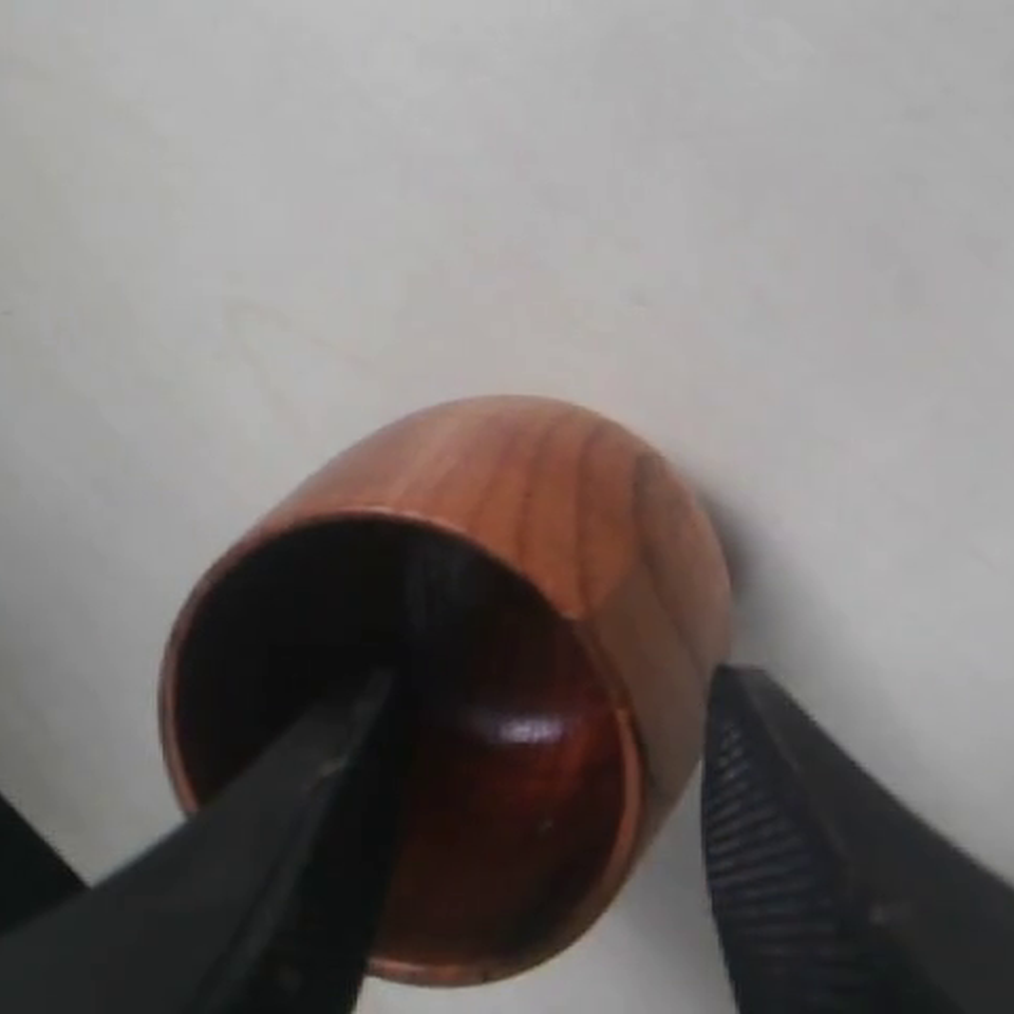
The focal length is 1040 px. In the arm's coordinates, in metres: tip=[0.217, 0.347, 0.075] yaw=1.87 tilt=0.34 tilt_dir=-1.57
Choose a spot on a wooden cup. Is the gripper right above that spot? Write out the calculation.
Wooden cup: at (533, 529)
Where the gripper would land: (690, 528)
Offset right in the picture ≈ -0.007 m
Offset up in the picture ≈ 0.022 m
Picture right, in the arm's axes = (cos(yaw), sin(yaw)) = (cos(1.87), sin(1.87)) = (-0.295, 0.956)
Picture up, in the arm's axes = (-sin(yaw), cos(yaw)) = (-0.956, -0.295)
Move = offset right × picture right + offset up × picture up = -0.007 × (-0.295, 0.956) + 0.022 × (-0.956, -0.295) = (-0.019, -0.013) m
Goal = tip + move = (0.217, 0.347) + (-0.019, -0.013) = (0.198, 0.334) m
Distance to move = √((-0.019)² + (-0.013)²) = 0.023 m
Lined up (within 0.02 m)? 0.023 ≥ 0.02, so no
